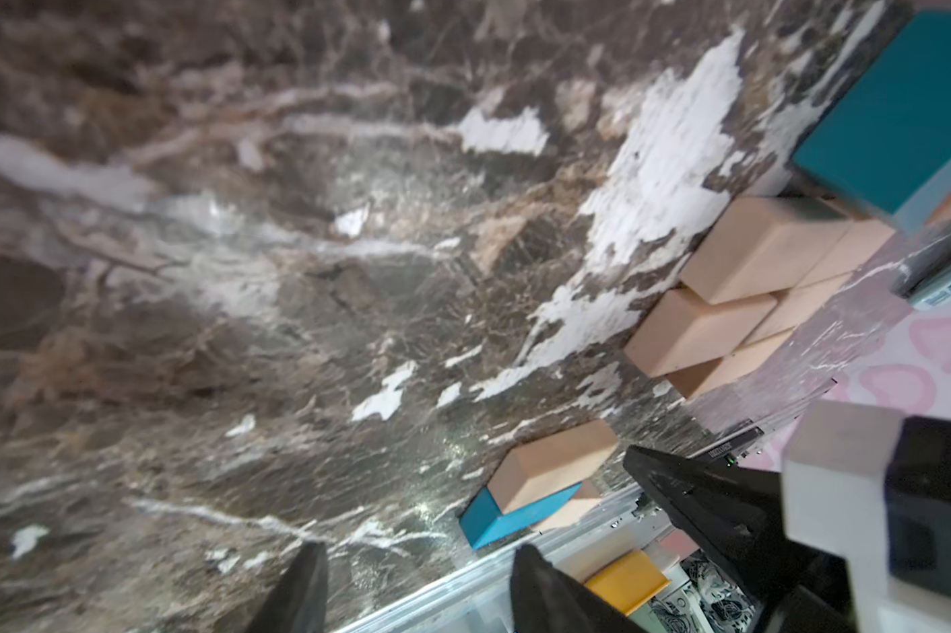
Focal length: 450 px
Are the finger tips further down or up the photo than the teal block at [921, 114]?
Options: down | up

down

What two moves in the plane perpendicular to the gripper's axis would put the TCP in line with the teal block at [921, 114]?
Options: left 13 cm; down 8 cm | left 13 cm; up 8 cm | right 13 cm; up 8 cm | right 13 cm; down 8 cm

right 13 cm; up 8 cm

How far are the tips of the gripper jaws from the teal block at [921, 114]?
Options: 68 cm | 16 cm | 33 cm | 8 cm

16 cm

